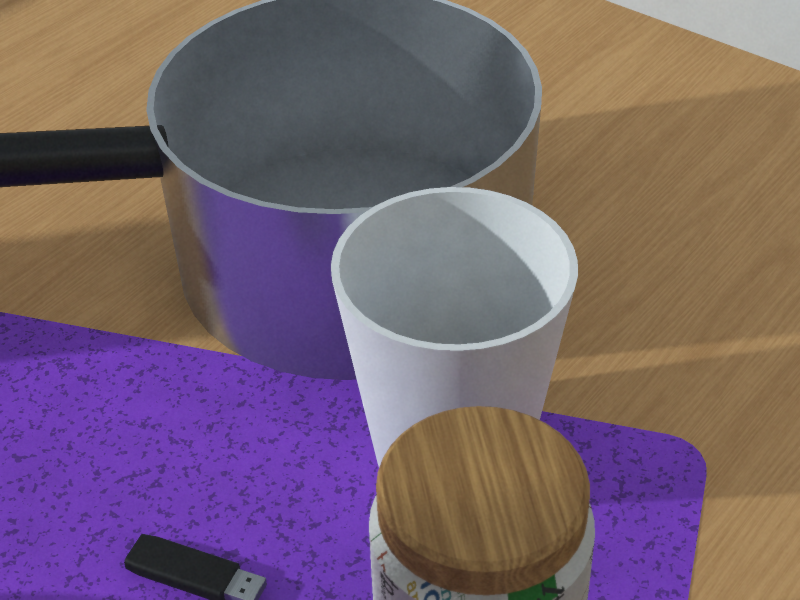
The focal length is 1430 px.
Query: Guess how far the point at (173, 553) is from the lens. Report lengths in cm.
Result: 54.3 centimetres.
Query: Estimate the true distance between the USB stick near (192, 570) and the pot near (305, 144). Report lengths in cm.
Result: 26.5 centimetres.
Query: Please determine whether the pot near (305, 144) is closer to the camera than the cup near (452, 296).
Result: No.
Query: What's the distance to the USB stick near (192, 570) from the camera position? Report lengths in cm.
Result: 53.7 centimetres.
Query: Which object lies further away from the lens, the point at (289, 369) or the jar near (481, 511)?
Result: The point at (289, 369).
